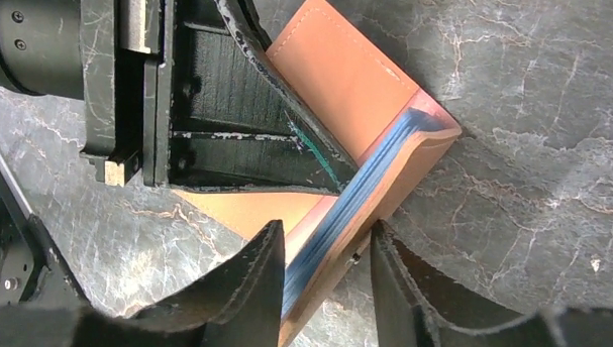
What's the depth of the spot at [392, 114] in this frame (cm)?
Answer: 17.4 cm
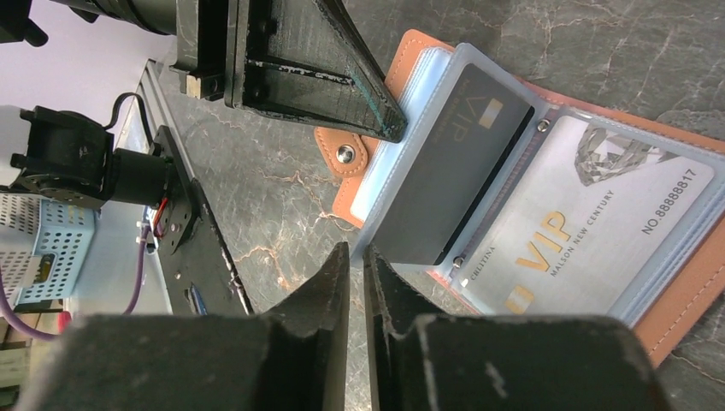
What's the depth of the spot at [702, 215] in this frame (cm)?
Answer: 12.1 cm
